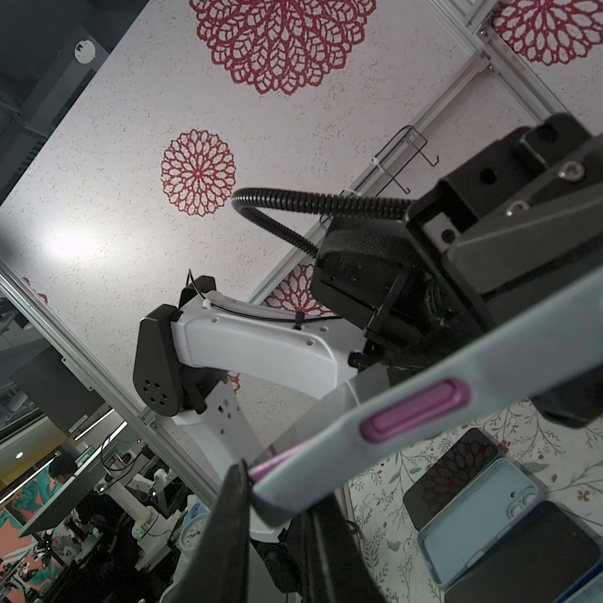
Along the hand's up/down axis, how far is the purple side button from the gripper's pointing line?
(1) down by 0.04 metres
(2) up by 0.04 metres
(2) up by 0.04 metres
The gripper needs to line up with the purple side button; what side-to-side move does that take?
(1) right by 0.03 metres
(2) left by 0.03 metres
(1) right by 0.03 metres
